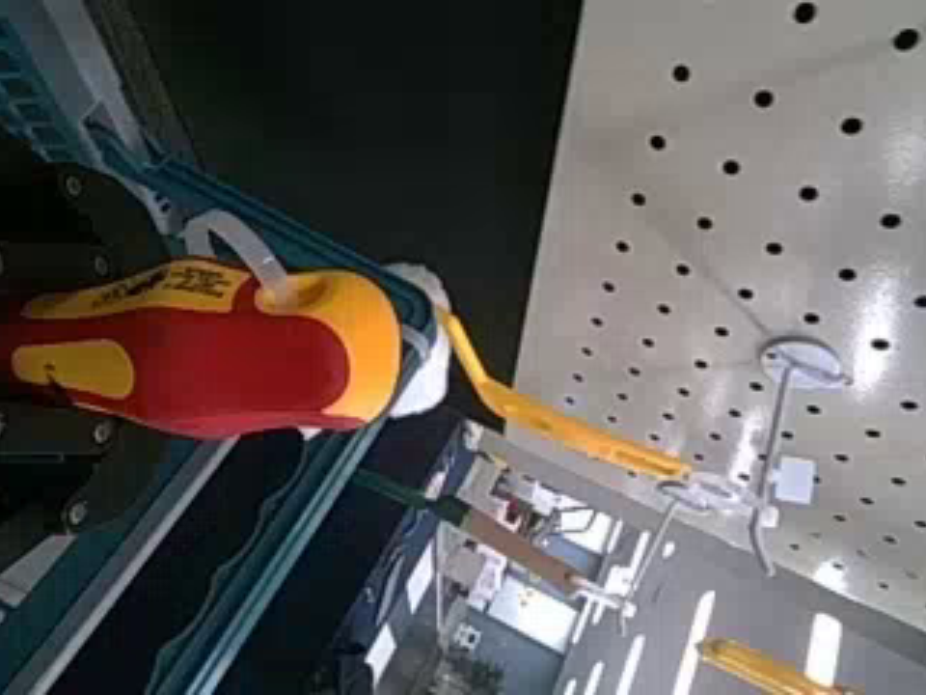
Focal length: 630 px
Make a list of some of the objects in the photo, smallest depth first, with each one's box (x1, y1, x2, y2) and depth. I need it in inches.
- yellow handled tool: [437, 307, 692, 478], 10.7 in
- white pegboard hook: [749, 339, 851, 576], 11.4 in

